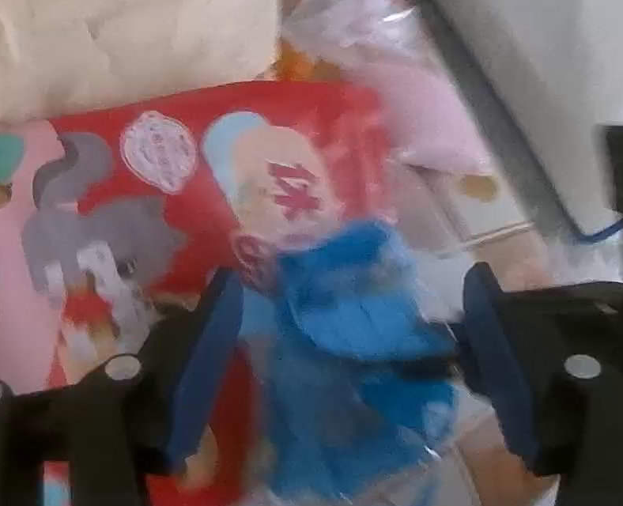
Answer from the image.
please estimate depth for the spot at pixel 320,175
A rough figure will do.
20 cm

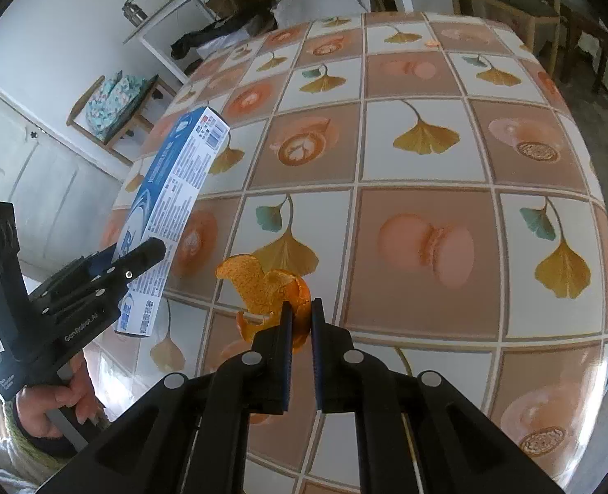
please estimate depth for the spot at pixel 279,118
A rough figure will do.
24 cm

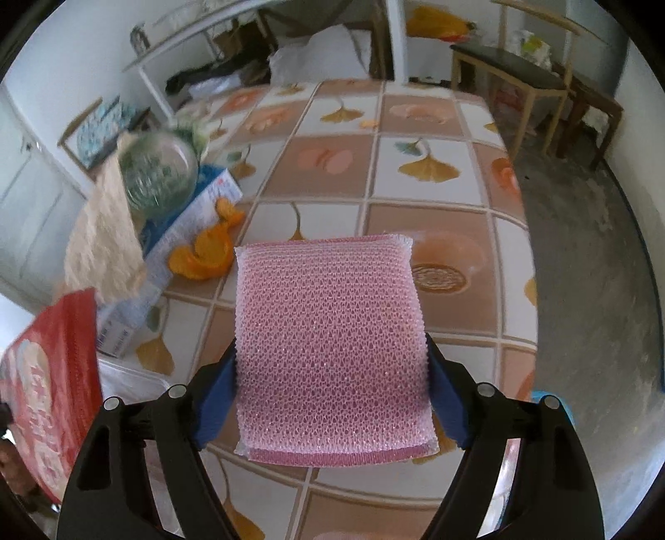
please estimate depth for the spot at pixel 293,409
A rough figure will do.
9 cm

